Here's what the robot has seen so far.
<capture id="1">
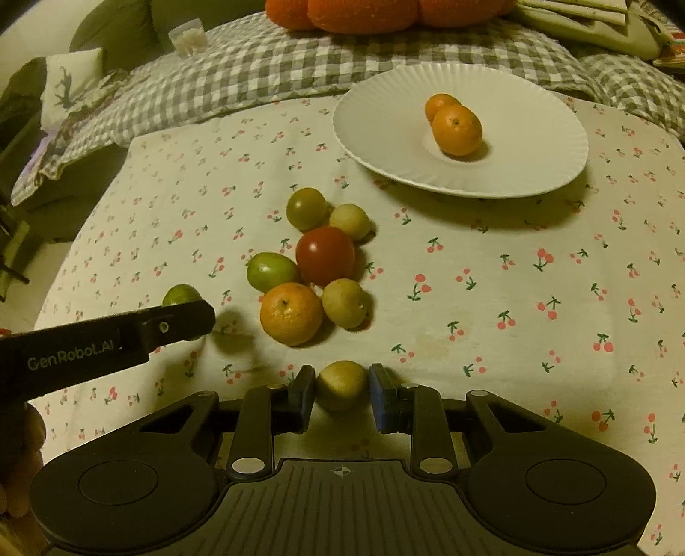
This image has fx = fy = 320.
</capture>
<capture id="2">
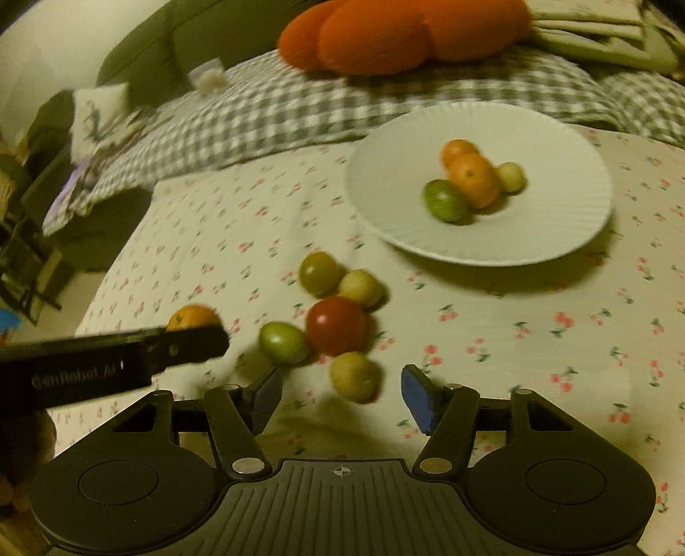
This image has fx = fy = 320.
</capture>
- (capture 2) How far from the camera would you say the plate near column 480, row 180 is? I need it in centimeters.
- 20.4 centimeters
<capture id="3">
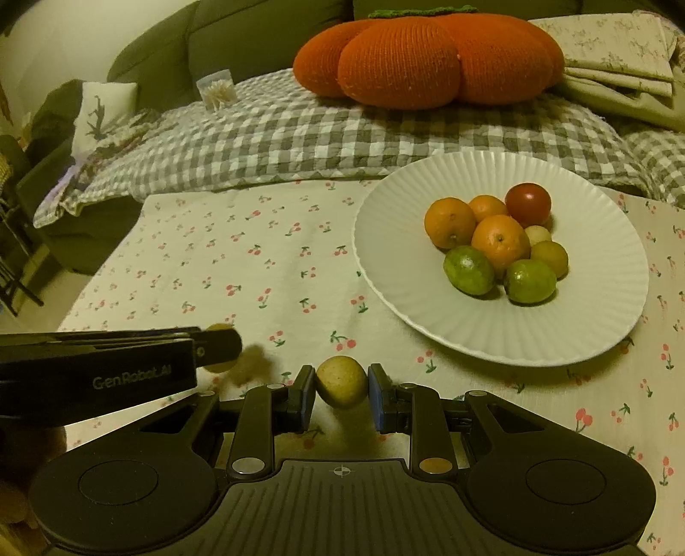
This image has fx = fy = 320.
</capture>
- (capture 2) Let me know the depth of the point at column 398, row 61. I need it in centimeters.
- 27.3 centimeters
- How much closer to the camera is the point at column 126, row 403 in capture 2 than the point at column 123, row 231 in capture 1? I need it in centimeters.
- 6.5 centimeters
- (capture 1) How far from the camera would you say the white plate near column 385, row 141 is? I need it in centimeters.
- 23.5 centimeters
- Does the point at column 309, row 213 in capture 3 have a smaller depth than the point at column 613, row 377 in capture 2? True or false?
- false
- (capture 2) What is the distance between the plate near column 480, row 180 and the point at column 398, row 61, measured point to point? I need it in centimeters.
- 18.6 centimeters
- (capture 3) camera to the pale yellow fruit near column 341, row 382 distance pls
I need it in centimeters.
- 12.8 centimeters
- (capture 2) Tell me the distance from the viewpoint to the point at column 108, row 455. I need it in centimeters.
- 4.9 centimeters
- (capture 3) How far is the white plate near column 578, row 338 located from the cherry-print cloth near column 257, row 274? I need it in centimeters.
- 23.9 centimeters
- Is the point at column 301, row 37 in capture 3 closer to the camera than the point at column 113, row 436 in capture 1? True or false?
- false
